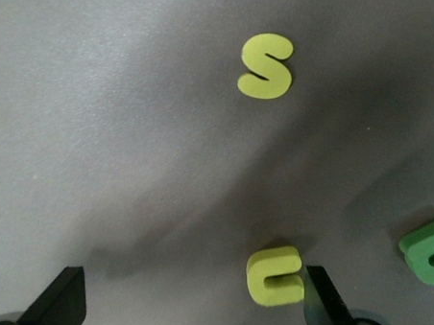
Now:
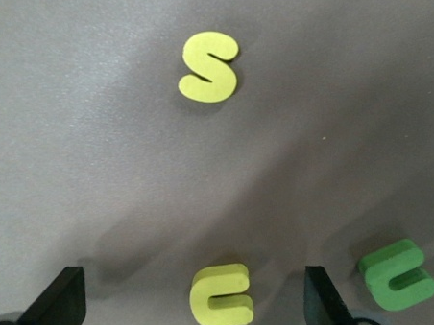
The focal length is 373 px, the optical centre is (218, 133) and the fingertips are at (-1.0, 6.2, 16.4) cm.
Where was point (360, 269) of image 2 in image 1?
[403, 247]
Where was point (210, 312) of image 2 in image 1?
[266, 291]
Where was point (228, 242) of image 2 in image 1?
[278, 226]
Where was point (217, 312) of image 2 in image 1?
[272, 290]
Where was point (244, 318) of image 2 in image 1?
[297, 296]
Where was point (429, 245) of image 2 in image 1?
out of view
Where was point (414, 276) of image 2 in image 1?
out of view
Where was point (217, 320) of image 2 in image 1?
[272, 298]
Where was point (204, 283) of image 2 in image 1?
[260, 265]
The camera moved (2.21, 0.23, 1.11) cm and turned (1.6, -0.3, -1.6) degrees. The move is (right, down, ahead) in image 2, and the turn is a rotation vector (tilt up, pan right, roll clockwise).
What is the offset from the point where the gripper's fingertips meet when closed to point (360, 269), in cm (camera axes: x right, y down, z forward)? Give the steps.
Match in image 1: (403, 247)
Lens distortion: small
With the camera's turn undone = (403, 247) rotated by (-1.6, 0.3, 1.6) degrees = (404, 264)
Disparity in x = 404 - 360 = 44 px
Pixels from centre = 404 - 218 = 186 px
Depth = (focal length * move right - pixels from centre * move ahead) / disparity = (373 * 2.21 - 186 * 1.11) / 44 = (824.33 - 206.46) / 44 = 617.87 / 44 = 14.0 cm
Right of the camera = (x - centre x) * depth / focal length = (360 - 218) * 14.0 / 373 = 5.3 cm
Down from the camera = (y - centre y) * depth / focal length = (269 - 133) * 14.0 / 373 = 5.1 cm
Offset = (right, down, depth) - fingertips = (5.3, 5.1, 14.0) - (-1.0, 6.2, 16.4) = (6.3, -1.1, -2.4) cm
Between the fingers? no
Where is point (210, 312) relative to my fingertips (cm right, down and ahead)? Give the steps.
Match in image 1: (266, 291)
Lens distortion: small
With the camera's turn undone = (266, 291) rotated by (-1.6, 0.3, 1.6) degrees = (264, 305)
Disparity in x = 264 - 210 = 54 px
Pixels from centre = 264 - 218 = 46 px
Depth = (focal length * move right - pixels from centre * move ahead) / disparity = (373 * 2.21 - 46 * 1.11) / 54 = (824.33 - 51.06) / 54 = 773.27 / 54 = 14.3 cm
Right of the camera = (x - centre x) * depth / focal length = (210 - 218) * 14.3 / 373 = -0.3 cm
Down from the camera = (y - centre y) * depth / focal length = (312 - 133) * 14.3 / 373 = 6.9 cm
Offset = (right, down, depth) - fingertips = (-0.3, 6.9, 14.3) - (-1.0, 6.2, 16.4) = (0.7, 0.7, -2.1) cm
Between the fingers? yes
